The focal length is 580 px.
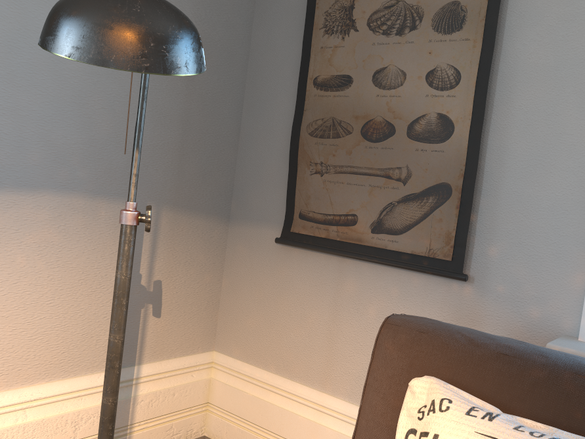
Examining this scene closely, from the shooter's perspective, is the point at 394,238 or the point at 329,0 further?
the point at 329,0

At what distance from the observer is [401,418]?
3.88 ft

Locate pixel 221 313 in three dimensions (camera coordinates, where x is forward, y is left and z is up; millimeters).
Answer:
(2522, 306, -404)

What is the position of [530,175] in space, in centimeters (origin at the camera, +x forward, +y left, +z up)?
(173, -71, 13)

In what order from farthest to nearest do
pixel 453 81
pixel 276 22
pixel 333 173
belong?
pixel 276 22, pixel 333 173, pixel 453 81

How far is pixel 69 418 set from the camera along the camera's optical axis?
199 cm

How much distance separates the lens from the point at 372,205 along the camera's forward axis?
2.03 m

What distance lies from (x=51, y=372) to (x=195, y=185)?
856 mm

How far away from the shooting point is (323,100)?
2.17 metres

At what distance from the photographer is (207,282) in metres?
2.46

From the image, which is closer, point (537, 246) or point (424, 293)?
point (537, 246)

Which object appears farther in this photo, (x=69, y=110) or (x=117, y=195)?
(x=117, y=195)

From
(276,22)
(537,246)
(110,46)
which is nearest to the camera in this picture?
(110,46)

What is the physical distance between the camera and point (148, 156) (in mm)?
2147

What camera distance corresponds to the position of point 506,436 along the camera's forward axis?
3.29ft

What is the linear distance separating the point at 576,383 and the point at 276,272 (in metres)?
1.39

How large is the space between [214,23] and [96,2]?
1.91 meters

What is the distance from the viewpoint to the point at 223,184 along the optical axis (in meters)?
2.46

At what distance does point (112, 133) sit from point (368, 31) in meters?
0.96

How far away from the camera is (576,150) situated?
165 centimetres

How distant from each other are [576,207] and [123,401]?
1672 mm

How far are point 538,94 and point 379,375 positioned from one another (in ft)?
3.24

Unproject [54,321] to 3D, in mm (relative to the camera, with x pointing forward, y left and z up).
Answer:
(1945, 787, -337)
